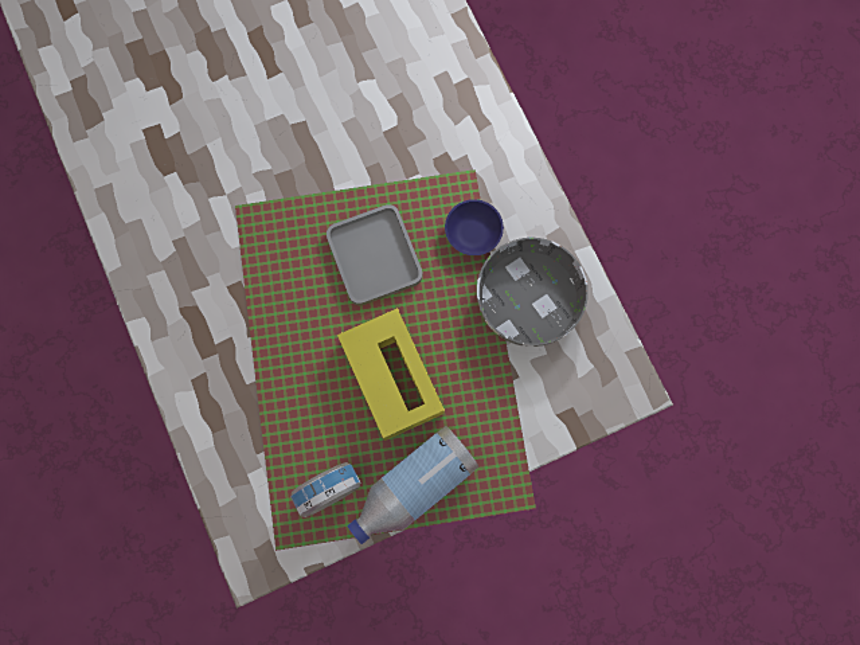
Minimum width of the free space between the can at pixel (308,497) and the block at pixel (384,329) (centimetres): 5.2
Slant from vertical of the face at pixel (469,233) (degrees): 90
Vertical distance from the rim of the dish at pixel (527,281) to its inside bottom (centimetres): 3.9
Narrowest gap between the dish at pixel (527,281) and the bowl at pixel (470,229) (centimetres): 0.9
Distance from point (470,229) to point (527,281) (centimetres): 10.7
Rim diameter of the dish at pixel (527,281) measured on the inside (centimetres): 14.2
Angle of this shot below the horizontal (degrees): 78
